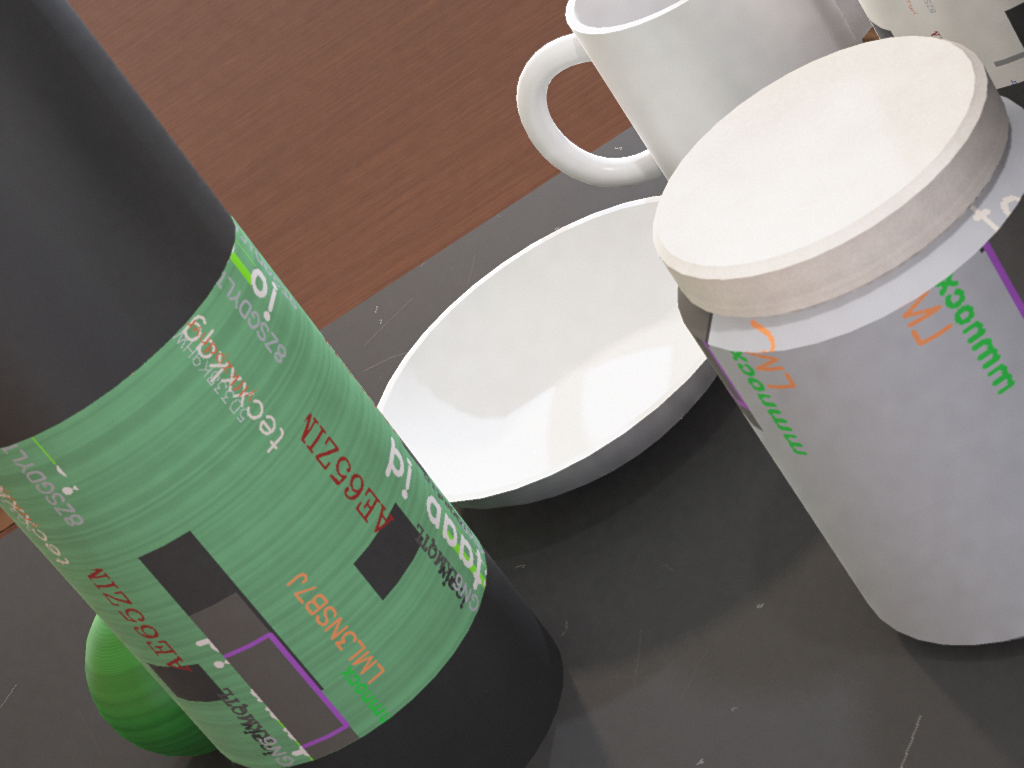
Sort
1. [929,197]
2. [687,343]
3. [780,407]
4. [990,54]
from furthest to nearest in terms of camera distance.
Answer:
[687,343] > [990,54] > [780,407] > [929,197]

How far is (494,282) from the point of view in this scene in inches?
29.45

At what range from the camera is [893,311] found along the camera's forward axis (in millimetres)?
469

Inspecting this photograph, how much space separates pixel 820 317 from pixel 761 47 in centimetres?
23.8

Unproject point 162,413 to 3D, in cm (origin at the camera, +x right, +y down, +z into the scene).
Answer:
(-8.0, 0.7, 51.9)

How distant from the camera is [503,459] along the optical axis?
70.5cm

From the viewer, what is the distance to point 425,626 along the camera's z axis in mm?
567

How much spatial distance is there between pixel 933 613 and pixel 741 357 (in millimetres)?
82

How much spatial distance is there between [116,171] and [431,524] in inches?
4.98

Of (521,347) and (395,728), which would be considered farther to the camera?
(521,347)

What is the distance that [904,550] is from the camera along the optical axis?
20.09 inches

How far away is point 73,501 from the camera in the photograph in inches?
20.77

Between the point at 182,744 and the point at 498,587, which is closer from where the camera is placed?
the point at 498,587

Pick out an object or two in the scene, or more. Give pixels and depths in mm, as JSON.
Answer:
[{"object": "bowl", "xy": [551, 366], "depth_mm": 732}]

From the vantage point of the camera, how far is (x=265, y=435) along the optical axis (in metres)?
0.534

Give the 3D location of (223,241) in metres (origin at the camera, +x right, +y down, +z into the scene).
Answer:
(-0.068, -0.034, 0.534)

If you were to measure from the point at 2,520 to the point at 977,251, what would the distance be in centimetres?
245.3

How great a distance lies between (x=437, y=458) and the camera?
2.323ft
